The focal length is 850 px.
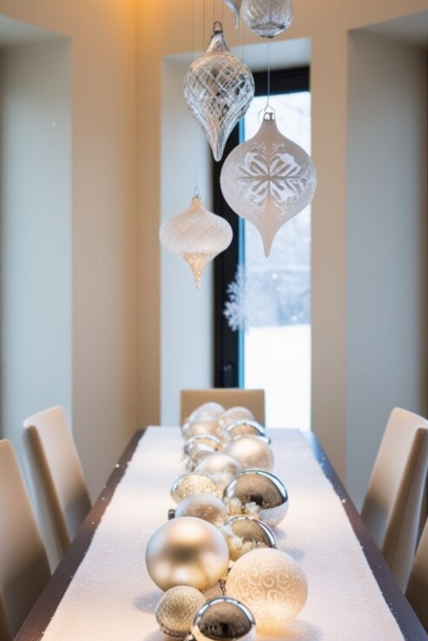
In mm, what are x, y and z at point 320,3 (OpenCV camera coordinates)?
(509, -1513, 3983)

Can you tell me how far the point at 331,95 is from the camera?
3978mm

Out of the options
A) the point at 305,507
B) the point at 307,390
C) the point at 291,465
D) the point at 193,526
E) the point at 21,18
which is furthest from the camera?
the point at 307,390

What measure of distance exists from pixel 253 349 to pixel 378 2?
76.6 inches

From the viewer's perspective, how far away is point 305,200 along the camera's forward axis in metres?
2.26

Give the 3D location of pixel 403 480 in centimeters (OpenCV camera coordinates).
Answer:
(54, 45, 243)

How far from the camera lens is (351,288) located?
3.98m

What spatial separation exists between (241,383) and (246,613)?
3.50 m

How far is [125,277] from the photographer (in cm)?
447

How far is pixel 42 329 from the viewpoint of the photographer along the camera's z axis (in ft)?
14.0

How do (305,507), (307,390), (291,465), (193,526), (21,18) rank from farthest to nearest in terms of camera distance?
(307,390)
(21,18)
(291,465)
(305,507)
(193,526)

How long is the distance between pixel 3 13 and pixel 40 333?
1529mm

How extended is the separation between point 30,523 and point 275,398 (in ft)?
8.64

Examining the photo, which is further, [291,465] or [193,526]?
[291,465]

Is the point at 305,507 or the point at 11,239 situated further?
the point at 11,239

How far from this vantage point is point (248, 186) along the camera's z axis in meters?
2.24

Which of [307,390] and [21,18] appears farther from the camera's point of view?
[307,390]

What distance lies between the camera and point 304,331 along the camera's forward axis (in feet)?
15.1

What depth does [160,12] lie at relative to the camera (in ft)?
14.5

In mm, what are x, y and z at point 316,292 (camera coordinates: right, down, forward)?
(491, -137, 4065)

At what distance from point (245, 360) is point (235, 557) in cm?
316

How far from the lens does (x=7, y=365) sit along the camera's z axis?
14.5ft

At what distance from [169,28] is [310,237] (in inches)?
52.1
